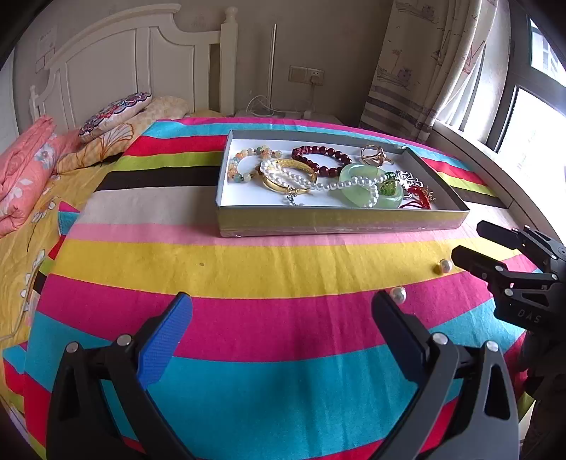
hey which is further back, point <234, 194> or the shallow grey cardboard tray @ <340, 221>
a) point <234, 194>
b) the shallow grey cardboard tray @ <340, 221>
a) point <234, 194>

hey which is further back, point <194, 155> or point <207, 251>
a) point <207, 251>
b) point <194, 155>
b) point <194, 155>

hey which is further back, point <277, 70> or the striped multicoloured bedspread @ <248, 269>
a) point <277, 70>
b) the striped multicoloured bedspread @ <248, 269>
a) point <277, 70>

hey which is further back, point <390, 121> or point <391, 366>
a) point <391, 366>
b) point <390, 121>
b) point <390, 121>

